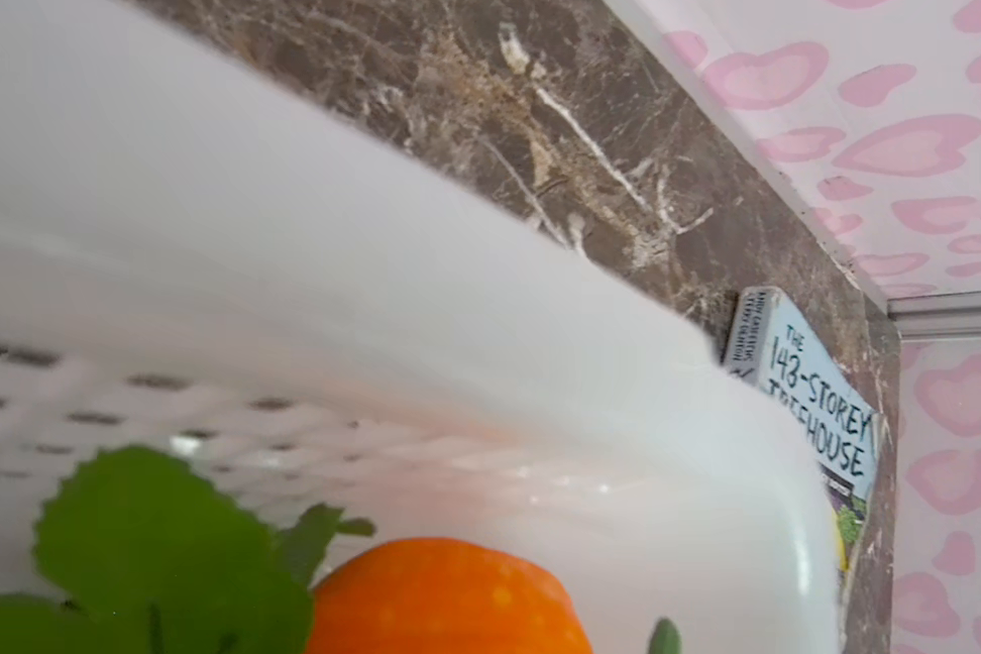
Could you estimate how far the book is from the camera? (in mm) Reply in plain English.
Depth: 336 mm.

